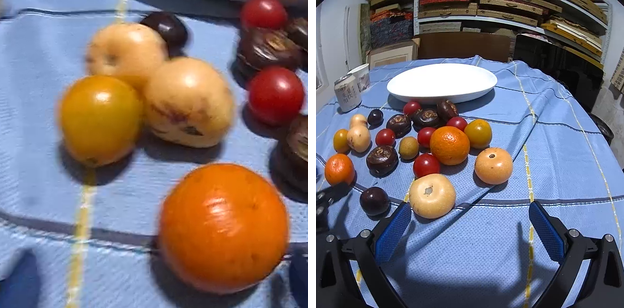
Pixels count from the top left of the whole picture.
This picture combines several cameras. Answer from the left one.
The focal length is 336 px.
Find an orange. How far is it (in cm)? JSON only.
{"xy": [223, 227], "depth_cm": 9.5}
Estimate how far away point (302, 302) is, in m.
0.094
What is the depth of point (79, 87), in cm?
13.0
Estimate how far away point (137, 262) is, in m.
0.125
